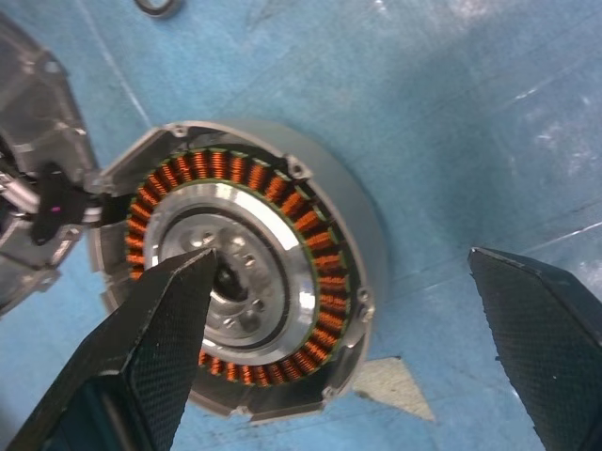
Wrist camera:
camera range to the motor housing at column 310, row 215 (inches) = 3.8
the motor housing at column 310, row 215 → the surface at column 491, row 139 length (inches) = 2.0
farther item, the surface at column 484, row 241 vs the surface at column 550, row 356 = surface at column 484, row 241
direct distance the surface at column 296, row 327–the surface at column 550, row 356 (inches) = 2.4
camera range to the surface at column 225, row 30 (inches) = 4.5
